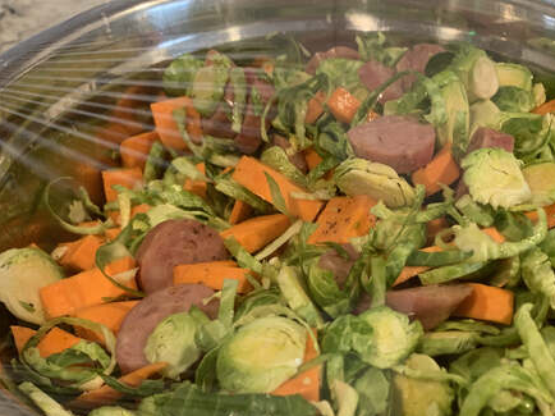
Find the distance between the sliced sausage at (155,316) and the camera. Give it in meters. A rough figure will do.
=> 0.33 m
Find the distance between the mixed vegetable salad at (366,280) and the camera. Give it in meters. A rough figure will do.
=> 0.33 m
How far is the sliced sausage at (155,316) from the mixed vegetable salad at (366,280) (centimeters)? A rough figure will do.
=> 7 cm
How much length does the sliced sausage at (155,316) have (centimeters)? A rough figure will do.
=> 4 cm
